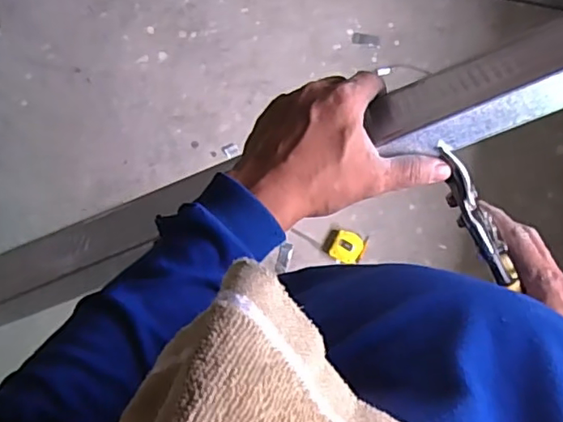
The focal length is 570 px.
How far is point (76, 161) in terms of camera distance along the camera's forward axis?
1.36m

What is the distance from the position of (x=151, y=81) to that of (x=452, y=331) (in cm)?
120.7

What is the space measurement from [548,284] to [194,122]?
3.416ft

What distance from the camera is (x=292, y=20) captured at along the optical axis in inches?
52.99

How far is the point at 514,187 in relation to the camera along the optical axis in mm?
1250

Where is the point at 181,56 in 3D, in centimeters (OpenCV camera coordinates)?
(-23.6, -36.8, 134.9)

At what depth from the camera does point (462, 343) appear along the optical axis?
26.0 centimetres

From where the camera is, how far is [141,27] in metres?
1.36

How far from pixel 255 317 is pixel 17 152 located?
1349mm

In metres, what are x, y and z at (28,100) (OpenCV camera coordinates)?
(-0.593, -0.259, 1.348)

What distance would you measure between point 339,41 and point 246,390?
124.3 centimetres

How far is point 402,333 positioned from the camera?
0.28 meters

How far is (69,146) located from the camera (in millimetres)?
1358

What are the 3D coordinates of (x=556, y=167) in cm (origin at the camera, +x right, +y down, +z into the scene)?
(61.9, -9.8, 126.3)

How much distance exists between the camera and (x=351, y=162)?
38.0cm

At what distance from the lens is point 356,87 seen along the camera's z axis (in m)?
0.40

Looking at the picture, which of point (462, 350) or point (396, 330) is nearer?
point (462, 350)

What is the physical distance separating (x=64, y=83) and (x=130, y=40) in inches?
7.36

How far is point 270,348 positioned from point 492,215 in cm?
36.1

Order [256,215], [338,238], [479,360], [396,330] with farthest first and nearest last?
[338,238], [256,215], [396,330], [479,360]

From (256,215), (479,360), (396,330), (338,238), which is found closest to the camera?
(479,360)

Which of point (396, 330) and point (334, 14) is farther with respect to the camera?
point (334, 14)
